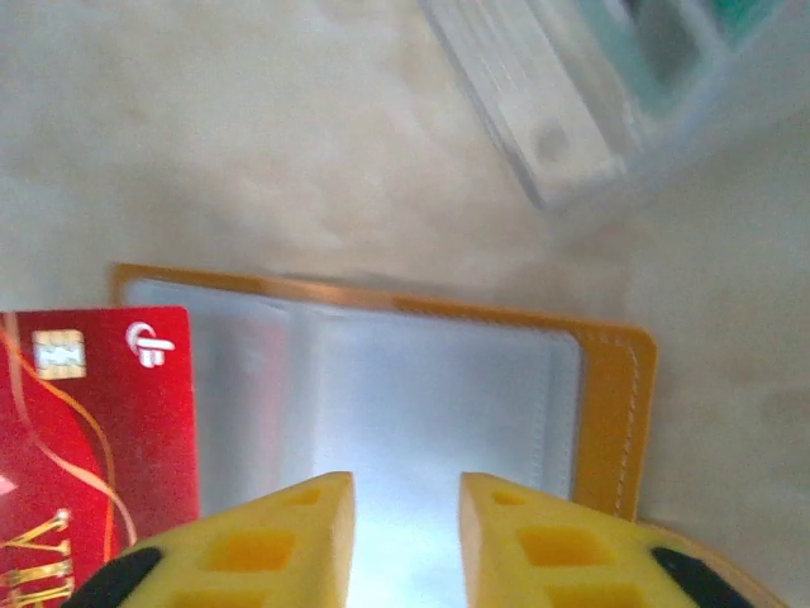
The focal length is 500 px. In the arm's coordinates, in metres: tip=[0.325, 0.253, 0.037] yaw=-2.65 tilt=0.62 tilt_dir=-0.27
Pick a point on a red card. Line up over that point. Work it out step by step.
Red card: at (95, 431)
Going straight down, the gripper lands at: (446, 466)
Offset right in the image ≈ -0.075 m
Offset up in the image ≈ 0.007 m
Image right, in the arm's axes = (cos(yaw), sin(yaw)) = (cos(-2.65), sin(-2.65)) = (-0.882, -0.472)
Image up, in the arm's axes = (-sin(yaw), cos(yaw)) = (0.472, -0.882)
Move = offset right · image right + offset up · image up = -0.075 · (-0.882, -0.472) + 0.007 · (0.472, -0.882) = (0.069, 0.029) m
Goal = tip + move = (0.325, 0.253) + (0.069, 0.029) = (0.394, 0.282) m
Length of the move = √(0.069² + 0.029²) = 0.075 m
Lined up before moving (within 0.02 m)? 0.075 ≥ 0.02, so no
